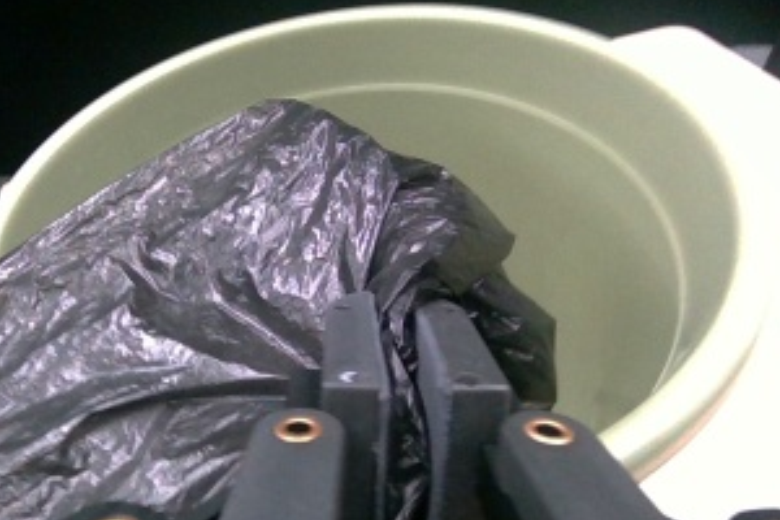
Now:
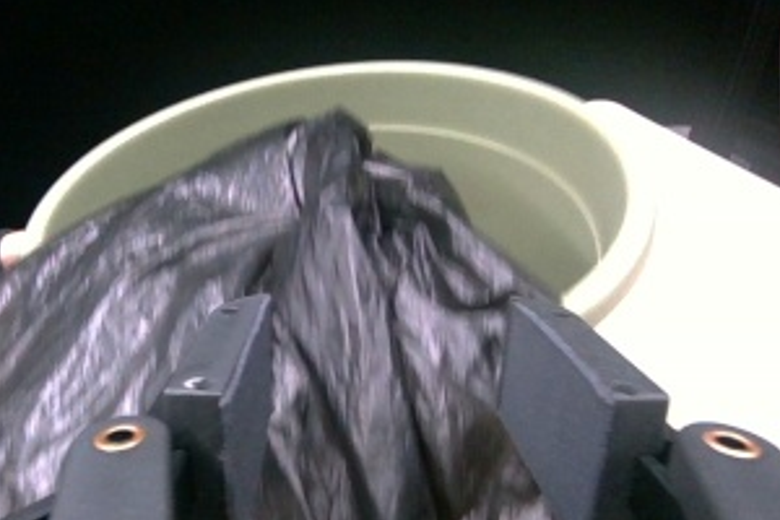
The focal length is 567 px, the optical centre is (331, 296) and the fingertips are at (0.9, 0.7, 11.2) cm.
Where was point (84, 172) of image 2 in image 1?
[76, 132]
